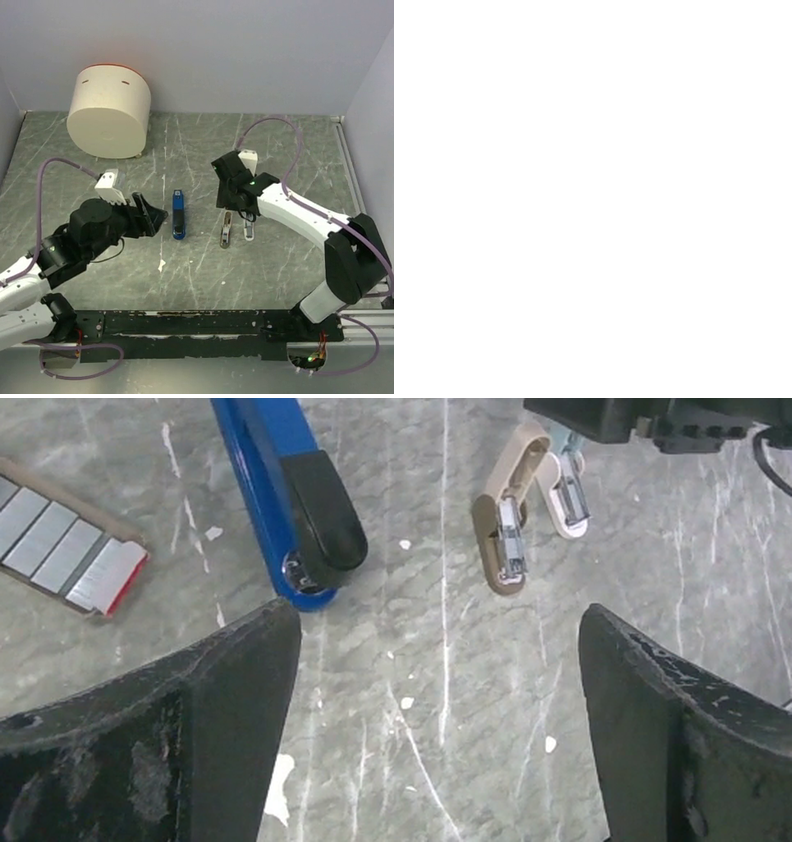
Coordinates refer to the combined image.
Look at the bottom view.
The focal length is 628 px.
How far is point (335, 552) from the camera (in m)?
0.29
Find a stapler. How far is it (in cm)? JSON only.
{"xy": [283, 493], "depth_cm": 30.3}
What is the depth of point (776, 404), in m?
0.25
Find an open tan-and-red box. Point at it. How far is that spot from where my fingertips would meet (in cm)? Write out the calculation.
Where the fingertips would meet: at (435, 612), depth ≈ 14.9 cm
Open tan-and-red box: at (30, 537), depth ≈ 27.7 cm
Ahead = object depth - fingertip depth = 27.7 - 14.9 = 12.8 cm
Right of the fingertips ≈ -18.7 cm
Down from the fingertips ≈ -1.8 cm
Total distance = sqrt(ahead^2 + right^2 + down^2) = sqrt(12.8^2 + (-18.7)^2 + (-1.8)^2) = 22.7 cm
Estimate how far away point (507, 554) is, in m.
0.40
